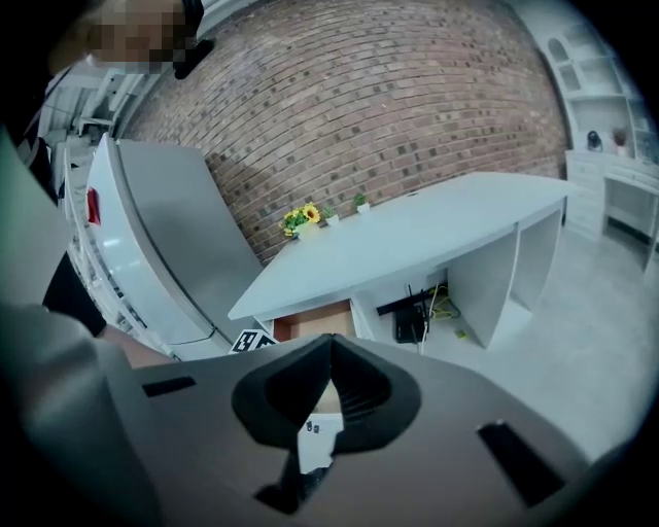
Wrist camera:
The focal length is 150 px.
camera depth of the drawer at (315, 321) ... 54 centimeters
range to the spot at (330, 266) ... 39 centimeters
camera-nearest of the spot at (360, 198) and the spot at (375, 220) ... the spot at (375, 220)
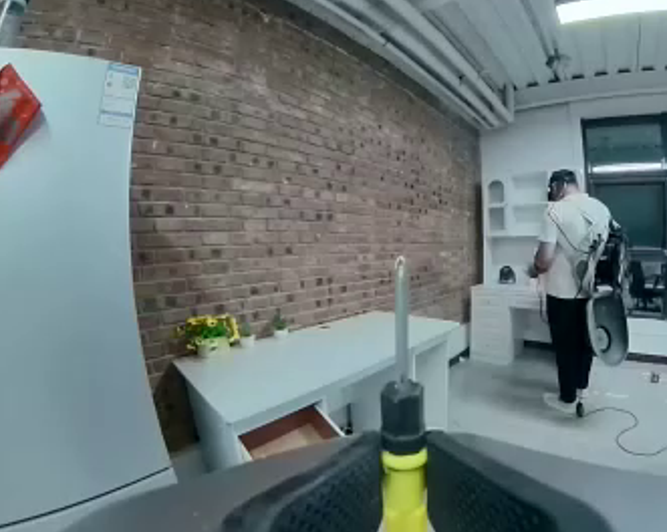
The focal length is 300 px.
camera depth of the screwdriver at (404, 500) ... 9 centimeters
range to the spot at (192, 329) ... 111 centimeters
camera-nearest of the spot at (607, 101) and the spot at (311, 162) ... the spot at (311, 162)
